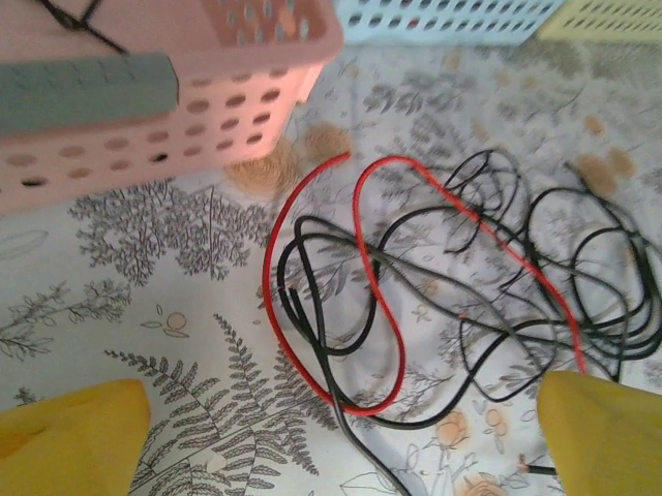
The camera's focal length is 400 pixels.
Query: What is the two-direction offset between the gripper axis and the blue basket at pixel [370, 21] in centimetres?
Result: Adjust 2.0 cm right and 9.1 cm up.
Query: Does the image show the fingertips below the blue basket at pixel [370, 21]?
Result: Yes.
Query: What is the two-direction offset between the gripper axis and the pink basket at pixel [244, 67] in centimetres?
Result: Adjust 3.0 cm left and 6.8 cm up.
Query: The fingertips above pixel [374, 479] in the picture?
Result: Yes.
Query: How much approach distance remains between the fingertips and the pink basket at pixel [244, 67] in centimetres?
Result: 6.6 cm forward.
